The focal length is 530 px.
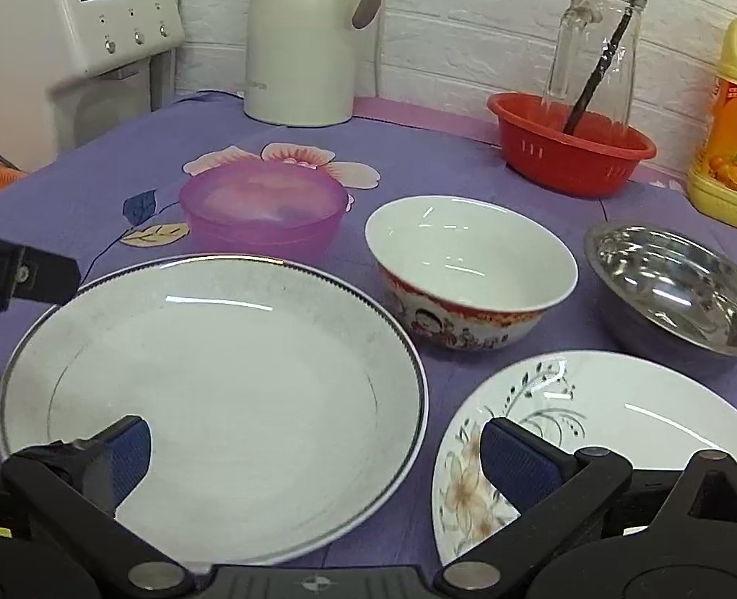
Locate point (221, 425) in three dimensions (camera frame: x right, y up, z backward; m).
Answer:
(-0.060, -0.052, -0.213)

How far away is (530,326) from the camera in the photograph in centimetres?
25.1

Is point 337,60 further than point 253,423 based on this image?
Yes

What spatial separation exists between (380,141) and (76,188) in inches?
12.14

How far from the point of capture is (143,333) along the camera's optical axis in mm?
243

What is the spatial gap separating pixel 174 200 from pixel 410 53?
0.389m

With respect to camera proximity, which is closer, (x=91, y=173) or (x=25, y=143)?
(x=91, y=173)

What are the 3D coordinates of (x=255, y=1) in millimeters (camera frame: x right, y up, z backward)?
(-118, 327, -517)

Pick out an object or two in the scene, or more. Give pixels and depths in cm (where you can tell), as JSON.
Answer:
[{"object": "large white grey-rimmed plate", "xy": [216, 403], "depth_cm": 22.2}, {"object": "steel bowl", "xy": [686, 294], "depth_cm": 31.7}, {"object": "red band", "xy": [447, 308]}, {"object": "purple plastic bowl", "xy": [260, 208], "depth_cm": 34.7}]

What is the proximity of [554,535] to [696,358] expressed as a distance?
0.234 metres

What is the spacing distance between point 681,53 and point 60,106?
756 millimetres

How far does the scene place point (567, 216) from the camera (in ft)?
1.480

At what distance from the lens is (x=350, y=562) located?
176mm

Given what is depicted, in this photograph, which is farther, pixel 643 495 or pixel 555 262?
pixel 555 262

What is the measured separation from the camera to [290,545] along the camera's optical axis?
155 mm

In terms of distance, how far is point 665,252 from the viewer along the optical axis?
32.9 centimetres

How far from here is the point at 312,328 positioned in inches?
10.05

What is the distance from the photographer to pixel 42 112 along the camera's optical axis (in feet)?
1.717
